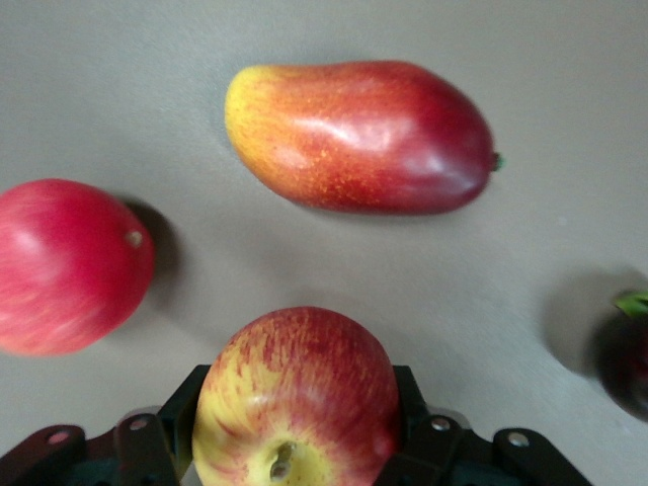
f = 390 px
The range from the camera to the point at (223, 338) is 8.8 inches.
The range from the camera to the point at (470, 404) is 8.8 inches.
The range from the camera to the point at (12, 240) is 5.7 inches.
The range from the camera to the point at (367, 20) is 7.9 inches.
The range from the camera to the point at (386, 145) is 6.0 inches.
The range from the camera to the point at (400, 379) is 5.8 inches.
